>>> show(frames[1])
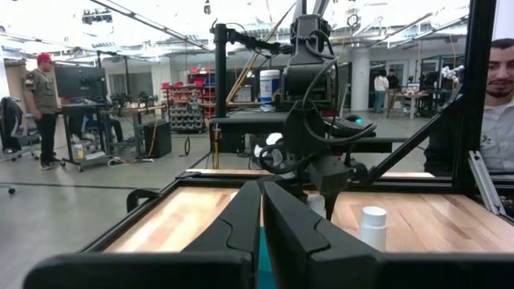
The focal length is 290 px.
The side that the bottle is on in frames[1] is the right.
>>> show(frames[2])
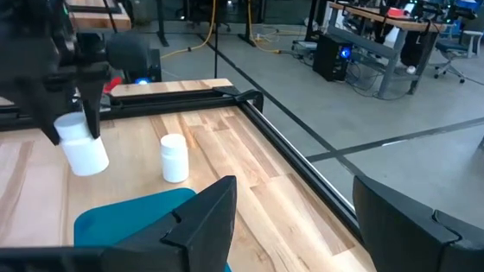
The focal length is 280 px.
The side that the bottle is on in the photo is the left.
